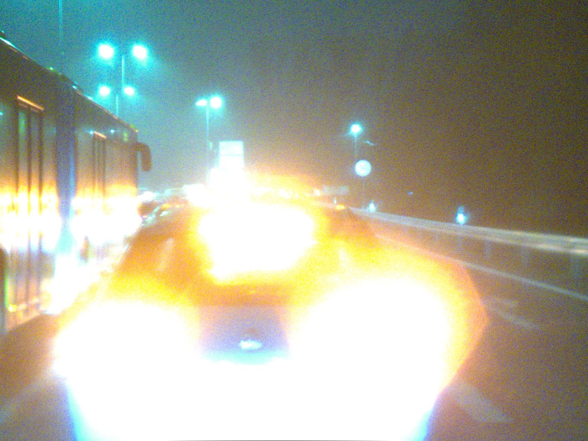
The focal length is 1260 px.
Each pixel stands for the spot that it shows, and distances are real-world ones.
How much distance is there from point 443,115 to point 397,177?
12.9m

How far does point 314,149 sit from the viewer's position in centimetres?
538

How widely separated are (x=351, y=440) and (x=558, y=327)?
10.1m

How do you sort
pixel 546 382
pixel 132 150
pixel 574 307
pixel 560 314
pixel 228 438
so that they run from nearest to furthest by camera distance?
pixel 228 438, pixel 546 382, pixel 560 314, pixel 574 307, pixel 132 150

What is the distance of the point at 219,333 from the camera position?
542 centimetres

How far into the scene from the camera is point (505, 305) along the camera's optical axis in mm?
17792

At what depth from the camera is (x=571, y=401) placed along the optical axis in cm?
968

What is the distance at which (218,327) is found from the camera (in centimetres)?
542

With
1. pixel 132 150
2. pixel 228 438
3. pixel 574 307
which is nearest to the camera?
pixel 228 438

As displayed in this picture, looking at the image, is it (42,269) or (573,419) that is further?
(42,269)

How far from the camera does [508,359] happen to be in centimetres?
1199

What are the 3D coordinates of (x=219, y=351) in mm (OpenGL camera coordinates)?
(-322, -562, -5419)

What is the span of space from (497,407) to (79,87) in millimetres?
7612

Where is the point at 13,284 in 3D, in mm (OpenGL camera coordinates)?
(-2404, -542, -10741)

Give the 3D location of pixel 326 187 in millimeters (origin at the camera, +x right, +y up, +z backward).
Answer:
(140, 143, -5529)

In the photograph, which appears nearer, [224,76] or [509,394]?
[224,76]

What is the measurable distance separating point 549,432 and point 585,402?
1321mm

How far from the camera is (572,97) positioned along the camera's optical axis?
38752 millimetres

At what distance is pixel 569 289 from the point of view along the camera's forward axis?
20538 mm

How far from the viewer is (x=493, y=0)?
5133 cm

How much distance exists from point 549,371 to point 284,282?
6224 millimetres

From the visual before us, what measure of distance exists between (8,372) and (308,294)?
19.3 feet

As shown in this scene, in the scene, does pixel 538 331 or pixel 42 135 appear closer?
pixel 42 135
